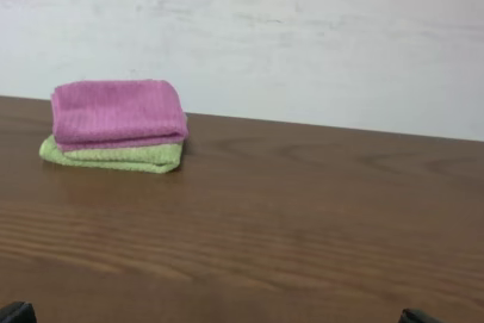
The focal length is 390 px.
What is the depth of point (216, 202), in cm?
42.3
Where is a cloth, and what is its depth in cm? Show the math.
Location: (112, 115)
Endpoints: (54, 117), (181, 109)
Size in pixels = sqrt((181 - 54)^2 + (117 - 109)^2) = 127 px
True size ≈ 15.1 cm
Distance from the camera = focal length * true size / size in pixels = 390 * 15.1 / 127 = 46.4 cm
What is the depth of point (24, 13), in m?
0.601
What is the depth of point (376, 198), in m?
0.447
